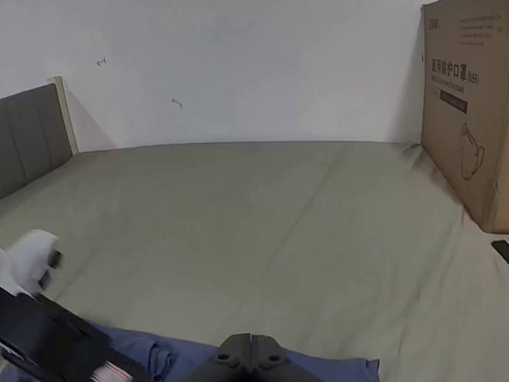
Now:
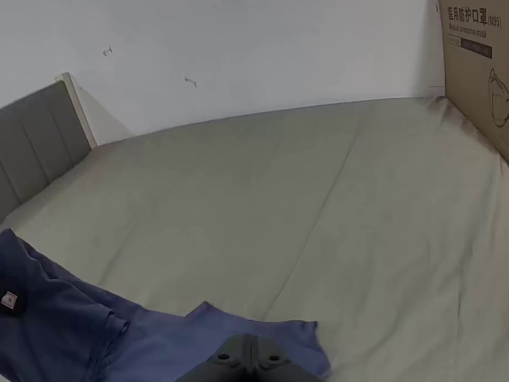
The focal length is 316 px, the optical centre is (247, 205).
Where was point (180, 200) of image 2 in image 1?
[151, 218]
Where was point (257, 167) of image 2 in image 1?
[228, 195]
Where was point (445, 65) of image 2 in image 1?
[424, 115]
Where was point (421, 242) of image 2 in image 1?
[372, 283]
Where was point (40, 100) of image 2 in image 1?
[30, 99]
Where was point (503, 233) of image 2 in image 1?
[454, 281]
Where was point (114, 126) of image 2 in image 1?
[98, 135]
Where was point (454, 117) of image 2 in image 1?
[425, 166]
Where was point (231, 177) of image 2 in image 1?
[203, 202]
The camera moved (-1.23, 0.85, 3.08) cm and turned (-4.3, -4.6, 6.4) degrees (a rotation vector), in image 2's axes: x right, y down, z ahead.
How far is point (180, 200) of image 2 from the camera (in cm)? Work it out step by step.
Same point in image 1: (151, 218)
Lens distortion: small
With the camera's turn undone = (151, 218) rotated by (4.3, 4.6, -6.4) degrees = (179, 203)
Disparity in y = 203 - 200 = 3 px, too small to triangulate
Depth by eye ≈ 67.9 cm
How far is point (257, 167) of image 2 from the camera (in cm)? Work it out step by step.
Same point in image 1: (228, 195)
Lens distortion: small
With the camera's turn undone = (228, 195) rotated by (4.3, 4.6, -6.4) degrees = (251, 172)
Disparity in x = 251 - 257 = -6 px, too small to triangulate
Depth by eye ≈ 72.6 cm
